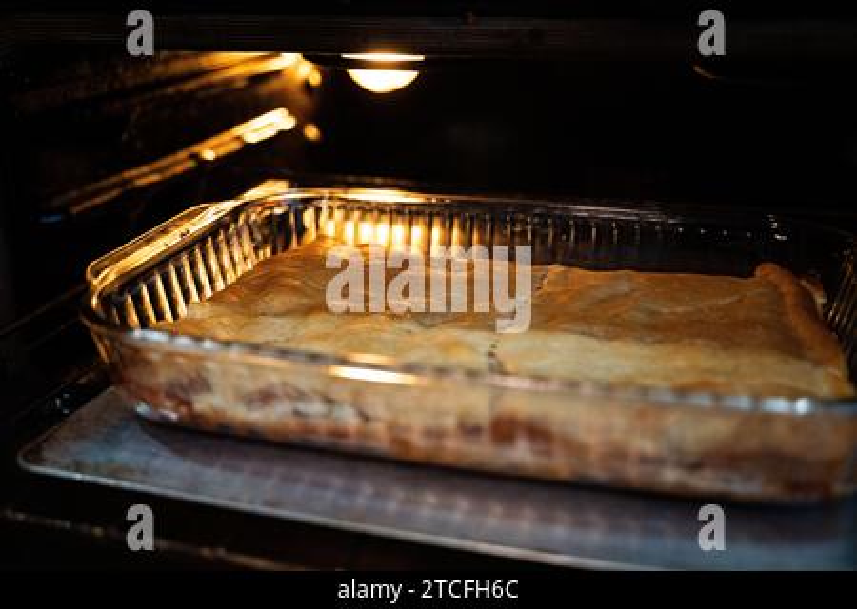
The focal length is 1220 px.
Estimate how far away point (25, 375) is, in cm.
62.8
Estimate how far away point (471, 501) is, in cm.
54.7
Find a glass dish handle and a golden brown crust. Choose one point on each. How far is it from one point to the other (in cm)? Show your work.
Glass dish handle: pixel (155, 242), depth ≈ 66.6 cm
Golden brown crust: pixel (560, 328), depth ≈ 61.9 cm
Gap across the image ≈ 22.2 cm
Depth gap = 66.6 - 61.9 = 4.7 cm
Total distance = √(gap across the image² + depth gap²) = √(22.2² + 4.7²) = 22.7 cm
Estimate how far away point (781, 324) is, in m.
0.617
